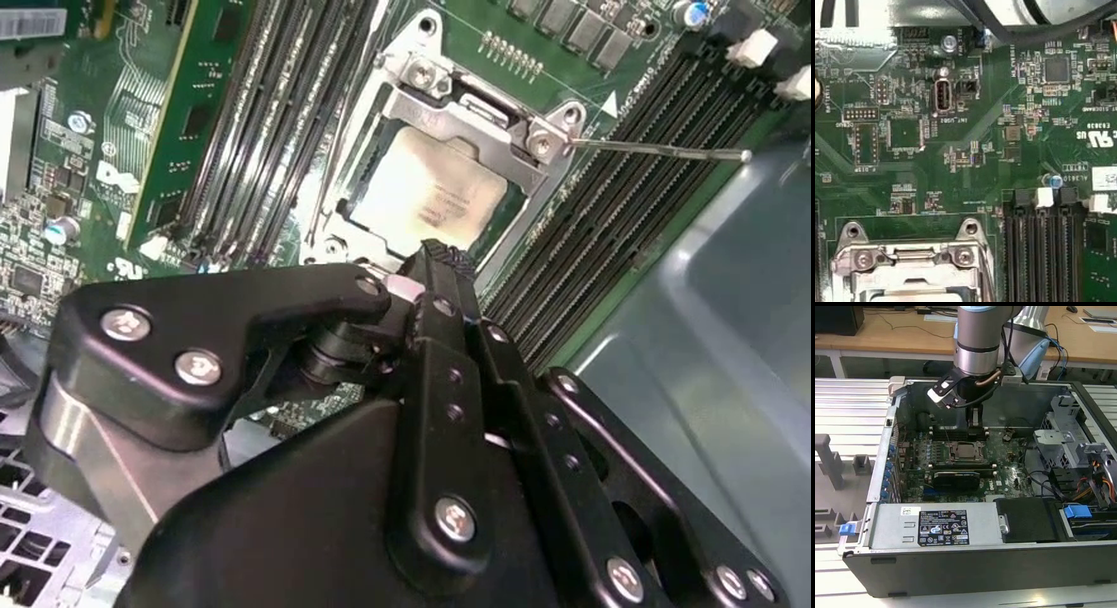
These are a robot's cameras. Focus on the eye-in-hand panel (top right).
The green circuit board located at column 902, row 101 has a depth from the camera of one hundred ninety-nine millimetres.
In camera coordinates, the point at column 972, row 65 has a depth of two hundred eight millimetres.
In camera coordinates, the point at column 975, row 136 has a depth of two hundred six millimetres.
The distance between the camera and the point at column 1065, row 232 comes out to two hundred eight millimetres.
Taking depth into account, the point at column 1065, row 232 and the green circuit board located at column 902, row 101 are ninety-eight millimetres apart.
